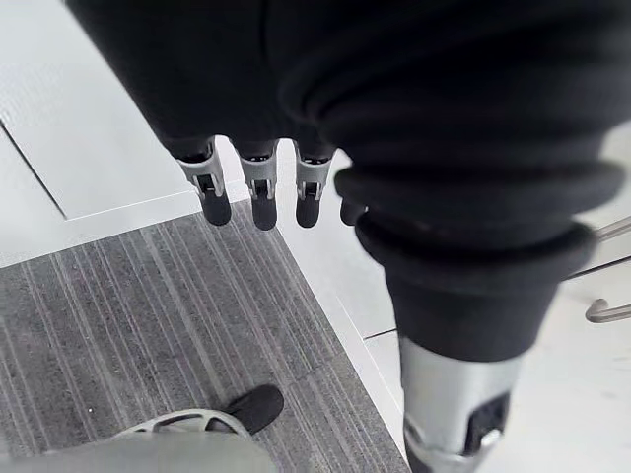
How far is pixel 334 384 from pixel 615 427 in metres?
0.458

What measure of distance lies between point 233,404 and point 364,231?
601mm

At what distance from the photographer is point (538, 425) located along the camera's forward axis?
35.0 cm

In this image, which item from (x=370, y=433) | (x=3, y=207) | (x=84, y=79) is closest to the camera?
(x=84, y=79)

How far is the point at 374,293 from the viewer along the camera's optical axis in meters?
0.516

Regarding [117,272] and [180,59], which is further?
[117,272]

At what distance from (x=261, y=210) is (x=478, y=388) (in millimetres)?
141

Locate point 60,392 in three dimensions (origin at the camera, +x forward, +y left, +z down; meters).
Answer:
(0.488, 0.438, 0.249)

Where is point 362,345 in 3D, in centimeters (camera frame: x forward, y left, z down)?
(60.3, -7.6, 20.7)

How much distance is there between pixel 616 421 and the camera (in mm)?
274

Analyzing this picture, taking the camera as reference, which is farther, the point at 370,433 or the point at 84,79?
the point at 370,433

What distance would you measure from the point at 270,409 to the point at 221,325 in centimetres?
18.7

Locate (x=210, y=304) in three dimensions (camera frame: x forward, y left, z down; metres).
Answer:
(0.610, 0.234, 0.127)

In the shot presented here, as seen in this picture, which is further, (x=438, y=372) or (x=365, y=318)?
(x=365, y=318)

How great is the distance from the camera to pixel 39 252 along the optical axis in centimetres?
53.9

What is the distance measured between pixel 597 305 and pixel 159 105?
1.080 feet

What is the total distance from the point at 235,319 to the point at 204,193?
512mm

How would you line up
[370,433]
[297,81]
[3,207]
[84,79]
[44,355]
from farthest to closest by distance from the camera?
[370,433], [44,355], [3,207], [84,79], [297,81]

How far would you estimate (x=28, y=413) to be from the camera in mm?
457

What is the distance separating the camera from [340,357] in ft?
2.161

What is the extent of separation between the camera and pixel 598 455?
301 mm

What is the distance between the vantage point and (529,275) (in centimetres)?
5.5

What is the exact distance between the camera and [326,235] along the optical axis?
1.877 feet
